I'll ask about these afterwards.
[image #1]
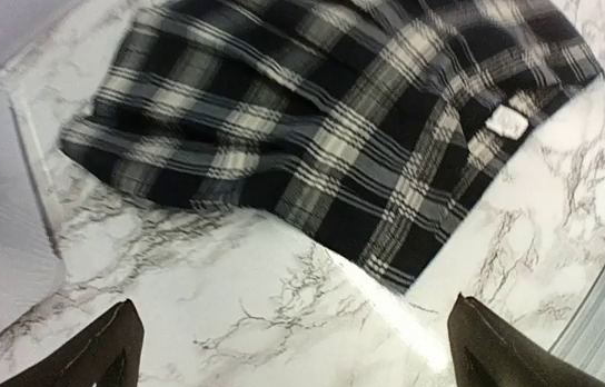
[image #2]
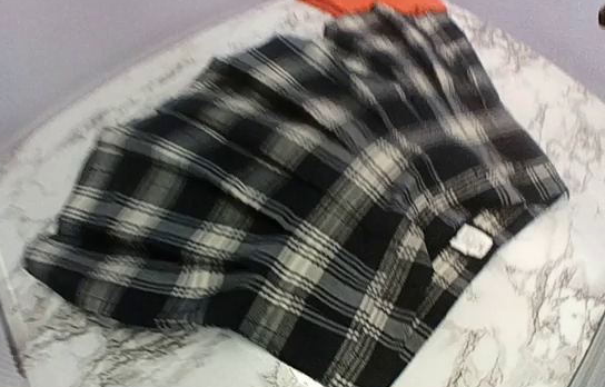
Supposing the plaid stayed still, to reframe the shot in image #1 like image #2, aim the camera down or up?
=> up
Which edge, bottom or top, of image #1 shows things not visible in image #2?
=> bottom
